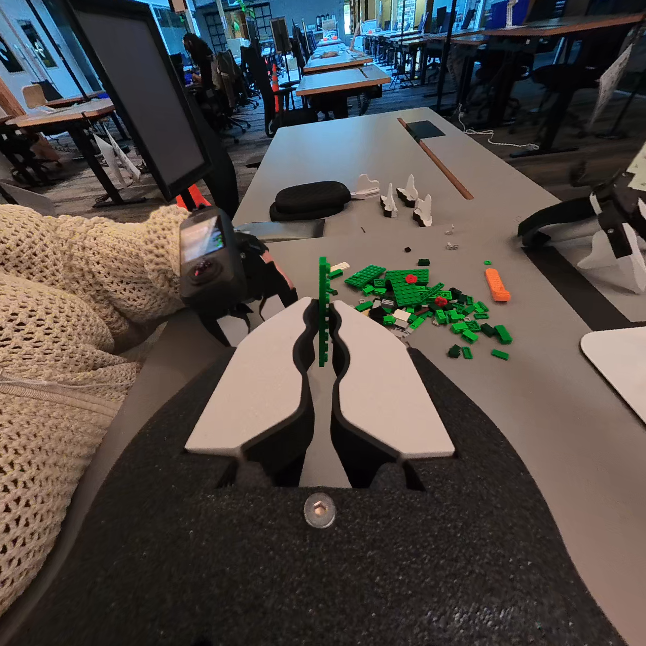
**Compare the depth of the spot at [14, 280] and the spot at [201, 245]. Which is farther?**
spot at [14, 280]

**Is it the spot at [251, 32] or the spot at [620, 153] that's closer to the camera?**
spot at [620, 153]

**Would you say the spot at [24, 433] or the spot at [47, 34] is farther from the camera?**
spot at [47, 34]

**For this image, is the spot at [221, 24] less than 200cm away from the camera? Yes or no?**
no

**In the actual world, the spot at [47, 34] is how far from the spot at [24, 433] in cm? Roughly is fine.**
690

**Distance of the spot at [251, 32] relative to the spot at [201, 245] in cm? Roughly is fine.**
396

**Straight-line distance, the spot at [221, 24] to the spot at [620, 153] in cm? Roughly is fine.**
650

